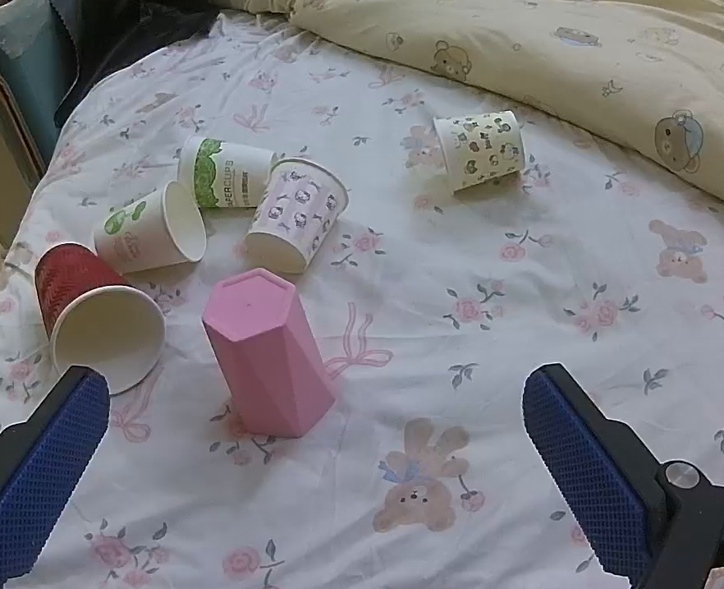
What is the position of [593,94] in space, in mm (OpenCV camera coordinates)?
(225, -182, 419)

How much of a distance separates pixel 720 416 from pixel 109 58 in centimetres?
98.0

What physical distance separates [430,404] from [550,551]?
0.121 metres

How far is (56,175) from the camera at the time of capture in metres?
0.510

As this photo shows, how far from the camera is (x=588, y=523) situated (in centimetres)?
8.4

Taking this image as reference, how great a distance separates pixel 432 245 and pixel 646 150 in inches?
8.87

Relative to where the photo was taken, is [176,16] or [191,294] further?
[176,16]

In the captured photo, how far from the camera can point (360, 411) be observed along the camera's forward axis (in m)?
0.314

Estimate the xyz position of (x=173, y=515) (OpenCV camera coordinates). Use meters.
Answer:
(-0.108, 0.136, 0.269)

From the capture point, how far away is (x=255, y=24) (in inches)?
32.67

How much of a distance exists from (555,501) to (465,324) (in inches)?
5.64

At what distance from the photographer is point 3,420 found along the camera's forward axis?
30.6 centimetres

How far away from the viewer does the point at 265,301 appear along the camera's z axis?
0.264 metres

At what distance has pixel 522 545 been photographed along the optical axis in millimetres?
234

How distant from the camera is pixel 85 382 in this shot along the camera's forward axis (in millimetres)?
102

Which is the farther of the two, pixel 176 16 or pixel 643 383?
pixel 176 16

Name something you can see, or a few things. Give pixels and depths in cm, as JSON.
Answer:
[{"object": "pink-printed cup", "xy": [300, 214], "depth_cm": 37.3}, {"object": "red ribbed cup", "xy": [94, 317], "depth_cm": 30.7}, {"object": "pink hexagonal cup", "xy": [267, 358], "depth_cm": 26.0}, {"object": "cream duvet", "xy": [665, 25], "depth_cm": 48.8}, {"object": "small patterned cup", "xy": [480, 149], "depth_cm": 39.8}]

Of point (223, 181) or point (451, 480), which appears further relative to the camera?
point (223, 181)
